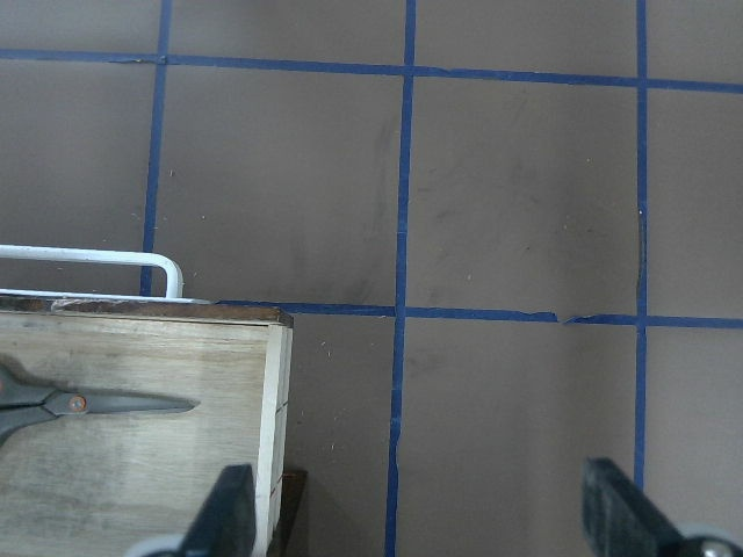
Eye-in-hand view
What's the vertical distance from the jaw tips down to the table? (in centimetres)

approx. 35.7 centimetres

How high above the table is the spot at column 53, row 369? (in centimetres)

approx. 12.0 centimetres

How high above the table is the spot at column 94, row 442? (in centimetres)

approx. 12.4 centimetres

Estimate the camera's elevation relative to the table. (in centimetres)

approx. 51.9 centimetres

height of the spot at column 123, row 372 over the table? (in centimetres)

approx. 12.1 centimetres

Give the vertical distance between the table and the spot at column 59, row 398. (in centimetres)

approx. 13.0 centimetres

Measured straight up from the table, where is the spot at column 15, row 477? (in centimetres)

approx. 12.5 centimetres

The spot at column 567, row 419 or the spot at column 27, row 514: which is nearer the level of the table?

the spot at column 567, row 419

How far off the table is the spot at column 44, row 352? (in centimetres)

approx. 11.9 centimetres

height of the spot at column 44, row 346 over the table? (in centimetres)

approx. 11.9 centimetres

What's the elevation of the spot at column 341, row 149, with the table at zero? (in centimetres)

approx. 0.0 centimetres

